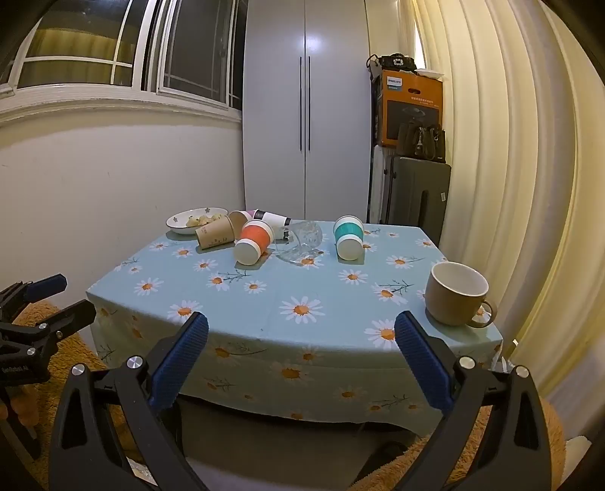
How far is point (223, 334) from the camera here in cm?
29.7

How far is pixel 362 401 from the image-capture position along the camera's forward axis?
313 mm

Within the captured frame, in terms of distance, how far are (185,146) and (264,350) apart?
118.2cm

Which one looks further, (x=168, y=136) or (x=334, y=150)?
(x=334, y=150)

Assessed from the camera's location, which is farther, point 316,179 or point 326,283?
point 316,179

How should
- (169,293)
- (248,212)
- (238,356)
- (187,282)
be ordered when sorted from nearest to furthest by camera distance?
(238,356) < (169,293) < (187,282) < (248,212)

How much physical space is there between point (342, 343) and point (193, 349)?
0.230m

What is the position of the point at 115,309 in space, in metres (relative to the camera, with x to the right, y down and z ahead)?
(-0.357, 0.114, 0.332)

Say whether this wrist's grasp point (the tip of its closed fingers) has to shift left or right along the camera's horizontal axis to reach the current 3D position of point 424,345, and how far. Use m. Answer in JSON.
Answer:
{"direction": "right", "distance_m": 0.049}

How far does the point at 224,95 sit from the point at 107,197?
47.53 inches

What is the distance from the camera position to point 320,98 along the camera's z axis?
58.29 inches

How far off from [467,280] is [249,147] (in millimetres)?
1806

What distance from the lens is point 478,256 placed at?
93.4 cm

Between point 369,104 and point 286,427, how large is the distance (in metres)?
1.934

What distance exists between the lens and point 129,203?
0.737 meters

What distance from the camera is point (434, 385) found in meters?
0.063

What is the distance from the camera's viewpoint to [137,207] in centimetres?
78.9

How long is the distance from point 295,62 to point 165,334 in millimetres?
1927

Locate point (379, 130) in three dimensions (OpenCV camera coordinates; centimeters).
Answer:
(55.0, -82.5, 137.2)

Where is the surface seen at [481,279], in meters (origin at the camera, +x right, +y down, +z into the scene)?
(0.286, 0.045, 0.280)

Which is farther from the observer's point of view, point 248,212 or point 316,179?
point 316,179

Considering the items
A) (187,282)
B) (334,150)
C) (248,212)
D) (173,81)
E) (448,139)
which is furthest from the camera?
(334,150)

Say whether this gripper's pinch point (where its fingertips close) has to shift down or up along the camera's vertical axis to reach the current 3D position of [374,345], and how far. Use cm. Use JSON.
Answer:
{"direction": "down", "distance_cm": 8.7}

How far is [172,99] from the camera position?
833mm

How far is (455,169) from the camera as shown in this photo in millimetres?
1069

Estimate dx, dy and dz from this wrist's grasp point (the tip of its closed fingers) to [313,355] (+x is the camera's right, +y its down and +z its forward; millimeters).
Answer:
(17, 100, 151)

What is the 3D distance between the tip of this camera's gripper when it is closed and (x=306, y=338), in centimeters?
18.1
